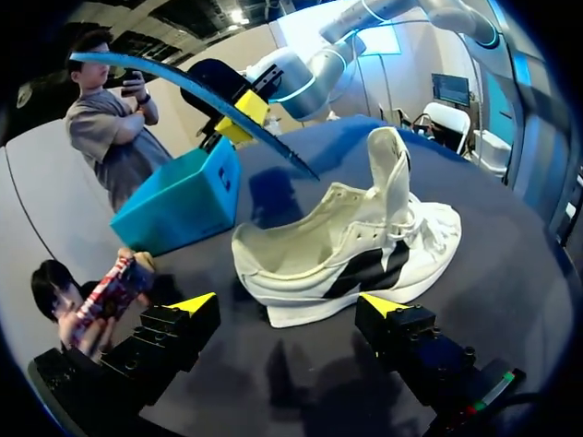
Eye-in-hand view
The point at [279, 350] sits 18.4cm from the camera.
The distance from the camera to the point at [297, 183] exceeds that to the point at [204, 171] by 14.3cm.
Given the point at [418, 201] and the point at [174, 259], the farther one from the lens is the point at [174, 259].
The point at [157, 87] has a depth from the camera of 160.6cm.
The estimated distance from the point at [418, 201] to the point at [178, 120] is 282.9cm.
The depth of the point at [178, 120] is 206.4cm.
